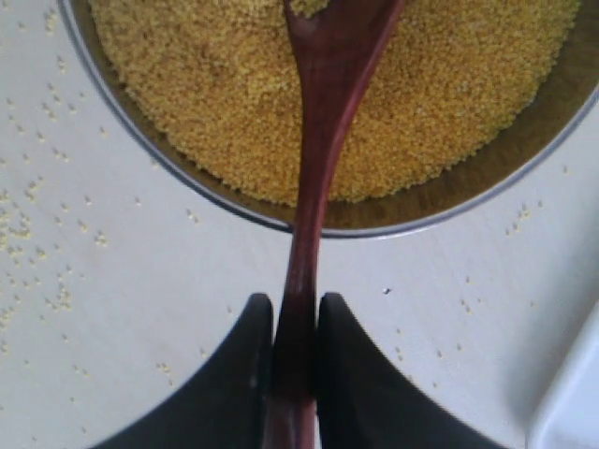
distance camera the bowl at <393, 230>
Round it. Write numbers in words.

thirteen centimetres

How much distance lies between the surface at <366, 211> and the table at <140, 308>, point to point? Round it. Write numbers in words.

twelve centimetres

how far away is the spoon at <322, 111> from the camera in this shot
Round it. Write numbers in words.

eleven centimetres

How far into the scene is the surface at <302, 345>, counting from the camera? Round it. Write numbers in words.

ten centimetres

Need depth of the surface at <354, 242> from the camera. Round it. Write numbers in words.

twenty centimetres

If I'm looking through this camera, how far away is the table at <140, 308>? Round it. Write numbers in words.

twenty centimetres

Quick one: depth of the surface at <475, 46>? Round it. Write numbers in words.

thirteen centimetres

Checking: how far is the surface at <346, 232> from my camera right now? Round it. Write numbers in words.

thirteen centimetres

